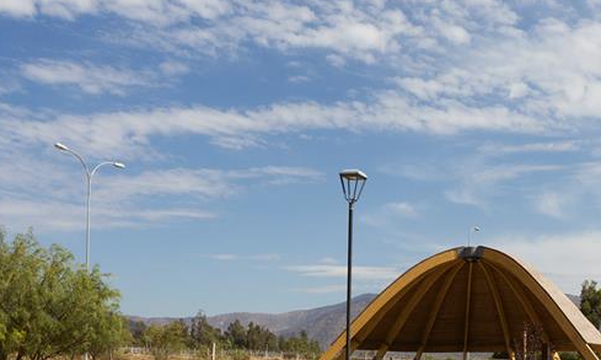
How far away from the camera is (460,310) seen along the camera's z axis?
166 ft

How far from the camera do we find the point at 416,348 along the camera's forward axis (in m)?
52.0

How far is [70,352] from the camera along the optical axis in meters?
21.7

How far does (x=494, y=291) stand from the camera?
48283 millimetres

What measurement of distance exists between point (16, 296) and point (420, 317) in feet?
112

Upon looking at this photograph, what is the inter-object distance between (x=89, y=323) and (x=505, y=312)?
1292 inches

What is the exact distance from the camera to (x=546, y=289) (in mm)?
42156

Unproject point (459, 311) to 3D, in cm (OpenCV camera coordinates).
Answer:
(845, 702, 5078)

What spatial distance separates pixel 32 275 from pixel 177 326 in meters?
46.0

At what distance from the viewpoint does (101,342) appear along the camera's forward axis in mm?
21765

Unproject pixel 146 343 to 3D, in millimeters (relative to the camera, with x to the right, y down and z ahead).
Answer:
(-10353, 11033, 64245)

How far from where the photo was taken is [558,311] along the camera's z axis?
41.7 metres

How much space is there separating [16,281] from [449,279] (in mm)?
31358

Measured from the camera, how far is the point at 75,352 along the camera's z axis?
72.0ft

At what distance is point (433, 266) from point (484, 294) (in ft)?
24.7

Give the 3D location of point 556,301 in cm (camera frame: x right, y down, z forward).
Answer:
(1127, 537, 4200)

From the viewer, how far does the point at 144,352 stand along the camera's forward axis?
73334 millimetres
